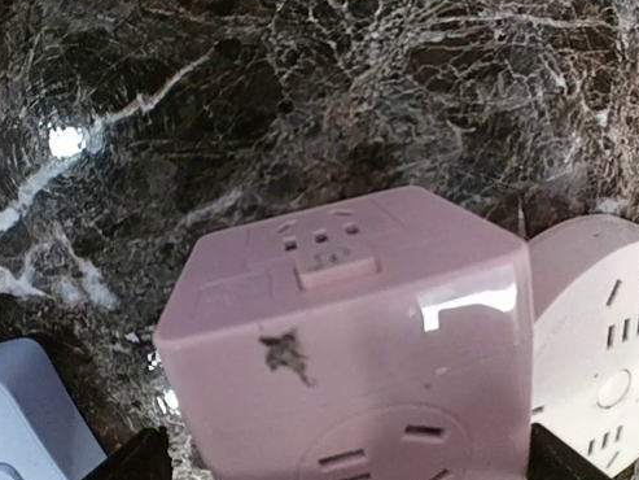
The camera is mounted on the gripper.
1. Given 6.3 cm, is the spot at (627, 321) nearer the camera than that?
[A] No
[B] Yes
A
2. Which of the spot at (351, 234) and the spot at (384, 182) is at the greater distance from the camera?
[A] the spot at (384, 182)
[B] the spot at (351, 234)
A
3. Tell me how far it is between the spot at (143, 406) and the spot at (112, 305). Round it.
4 cm
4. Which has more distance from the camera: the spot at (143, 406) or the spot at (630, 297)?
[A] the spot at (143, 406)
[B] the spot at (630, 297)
A
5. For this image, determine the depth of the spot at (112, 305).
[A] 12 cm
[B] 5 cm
A
